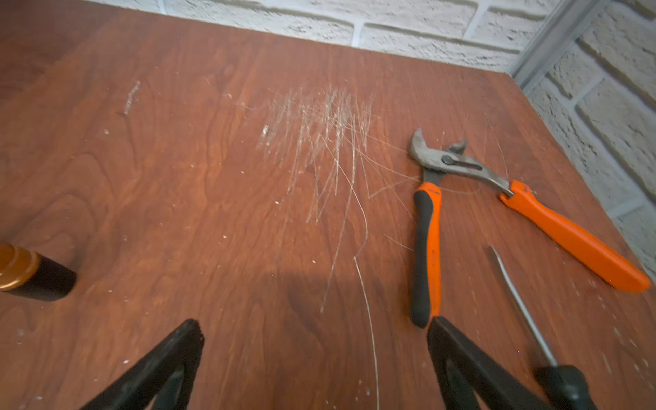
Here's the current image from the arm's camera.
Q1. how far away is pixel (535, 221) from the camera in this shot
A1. 20.4 cm

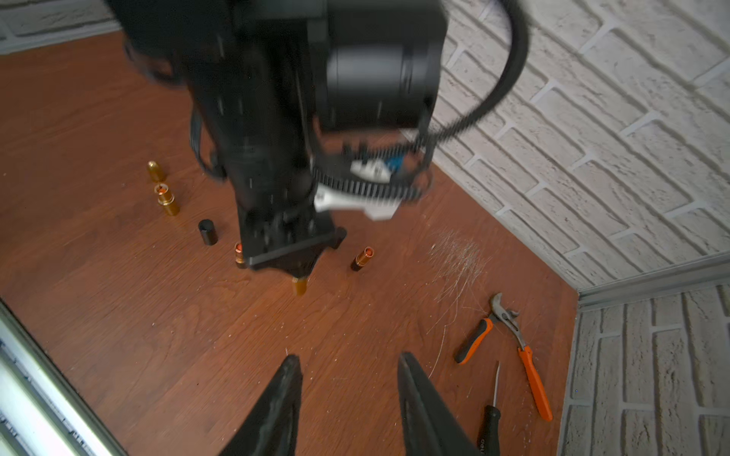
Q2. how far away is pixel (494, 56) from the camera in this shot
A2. 49.1 cm

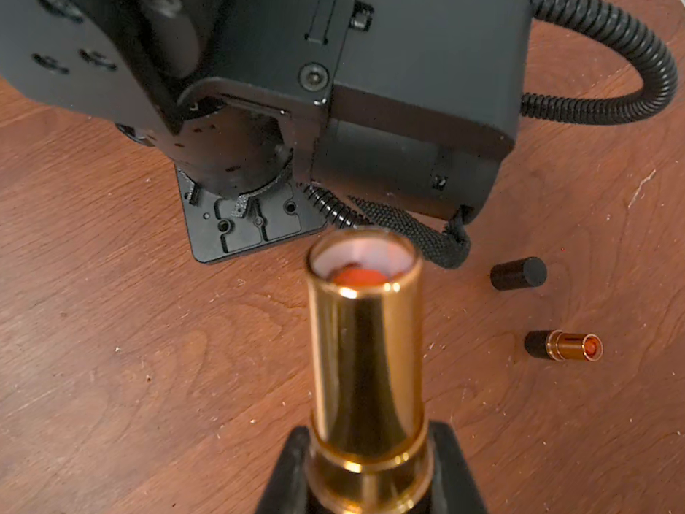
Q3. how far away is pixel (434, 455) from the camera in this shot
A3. 8.7 cm

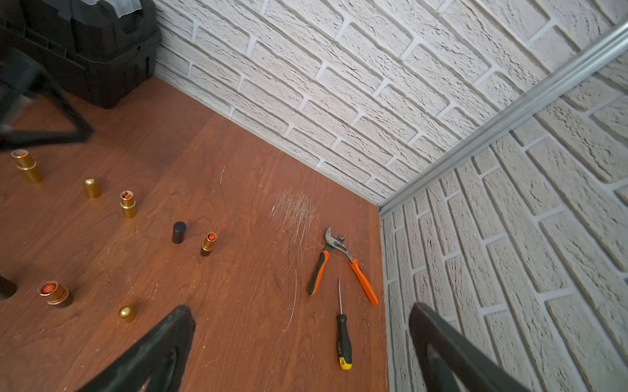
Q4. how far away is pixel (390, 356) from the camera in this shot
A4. 49.4 cm

